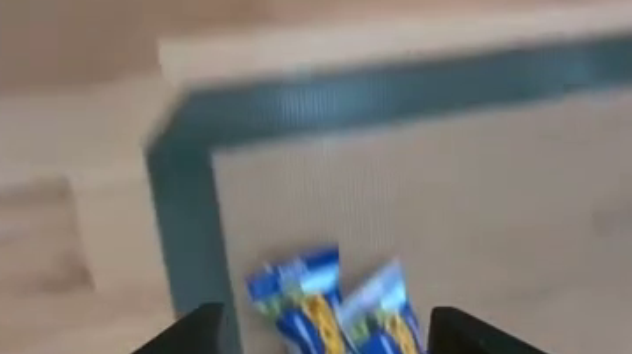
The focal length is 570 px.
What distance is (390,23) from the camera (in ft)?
0.83

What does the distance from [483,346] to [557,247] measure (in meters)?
0.24

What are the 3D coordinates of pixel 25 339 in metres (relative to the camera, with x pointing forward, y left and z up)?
(0.215, 0.116, -0.064)

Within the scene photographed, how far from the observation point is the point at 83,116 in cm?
21.2

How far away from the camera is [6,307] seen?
0.692ft

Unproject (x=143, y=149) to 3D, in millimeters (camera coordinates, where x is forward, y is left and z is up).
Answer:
(222, 68, 10)

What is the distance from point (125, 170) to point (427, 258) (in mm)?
147

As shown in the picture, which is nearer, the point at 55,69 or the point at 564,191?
the point at 55,69

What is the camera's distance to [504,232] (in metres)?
0.29

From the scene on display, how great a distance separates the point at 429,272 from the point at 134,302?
140 millimetres

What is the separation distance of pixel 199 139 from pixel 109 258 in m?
0.06

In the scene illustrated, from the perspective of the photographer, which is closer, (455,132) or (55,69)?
(55,69)

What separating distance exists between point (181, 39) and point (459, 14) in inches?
4.87

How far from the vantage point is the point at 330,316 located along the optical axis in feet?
0.78

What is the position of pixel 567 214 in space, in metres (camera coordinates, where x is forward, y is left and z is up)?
(0.307, -0.133, -0.021)

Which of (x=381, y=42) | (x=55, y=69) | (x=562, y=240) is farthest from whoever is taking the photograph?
(x=562, y=240)

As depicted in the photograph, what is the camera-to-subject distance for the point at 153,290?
231 millimetres

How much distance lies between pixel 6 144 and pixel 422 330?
0.21 metres

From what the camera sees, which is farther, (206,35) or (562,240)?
(562,240)

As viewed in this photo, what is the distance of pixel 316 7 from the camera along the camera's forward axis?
23.9cm

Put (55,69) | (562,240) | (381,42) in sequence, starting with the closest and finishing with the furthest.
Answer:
1. (55,69)
2. (381,42)
3. (562,240)

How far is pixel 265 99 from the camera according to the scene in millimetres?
237

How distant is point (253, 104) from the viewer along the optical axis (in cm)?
23.5
